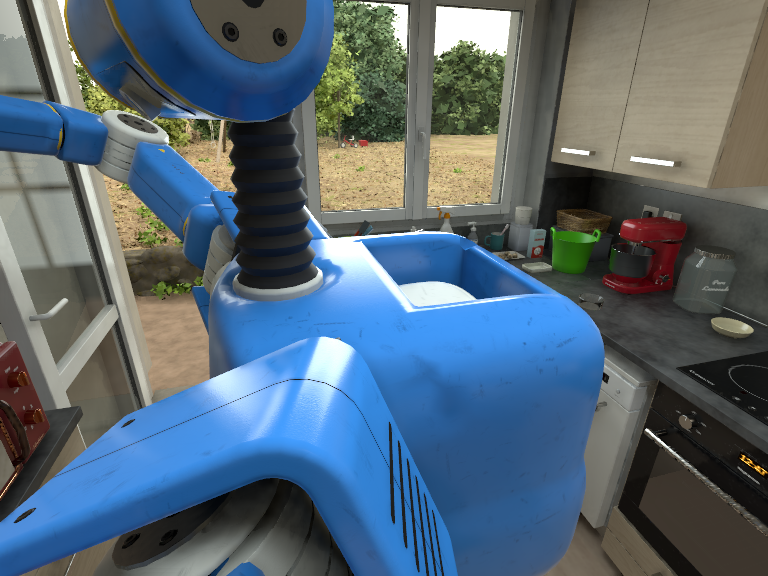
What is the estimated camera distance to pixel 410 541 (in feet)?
0.542

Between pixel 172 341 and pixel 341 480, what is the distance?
143.39 inches

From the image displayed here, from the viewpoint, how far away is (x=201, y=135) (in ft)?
56.236

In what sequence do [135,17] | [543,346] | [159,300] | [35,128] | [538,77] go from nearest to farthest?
1. [135,17]
2. [543,346]
3. [35,128]
4. [538,77]
5. [159,300]

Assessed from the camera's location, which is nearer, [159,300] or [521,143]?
[521,143]

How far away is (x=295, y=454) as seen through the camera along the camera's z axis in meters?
0.128

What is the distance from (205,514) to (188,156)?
13345 mm

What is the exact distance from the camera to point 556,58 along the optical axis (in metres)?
2.013

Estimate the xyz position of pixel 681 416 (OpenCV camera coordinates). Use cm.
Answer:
(86.5, 37.4, 118.7)

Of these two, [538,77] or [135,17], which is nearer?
[135,17]

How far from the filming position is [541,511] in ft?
1.154

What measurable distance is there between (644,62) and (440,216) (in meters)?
1.025

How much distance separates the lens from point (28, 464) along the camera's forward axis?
90.7 cm

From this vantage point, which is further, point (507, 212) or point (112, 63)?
point (507, 212)

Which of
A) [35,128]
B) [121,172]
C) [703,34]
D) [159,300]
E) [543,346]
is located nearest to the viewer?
[543,346]

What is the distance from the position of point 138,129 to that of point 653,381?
158.3 centimetres

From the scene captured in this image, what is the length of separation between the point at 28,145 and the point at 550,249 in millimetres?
2277

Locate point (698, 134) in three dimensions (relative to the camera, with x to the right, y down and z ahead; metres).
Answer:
(1.047, -0.511, 1.360)

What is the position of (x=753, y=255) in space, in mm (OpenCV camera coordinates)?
(1381, -122, 1527)

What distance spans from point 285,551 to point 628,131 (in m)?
1.917

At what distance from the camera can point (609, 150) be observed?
1722 millimetres

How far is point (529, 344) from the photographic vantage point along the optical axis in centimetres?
29.5

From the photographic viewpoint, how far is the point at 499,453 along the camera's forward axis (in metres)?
0.312
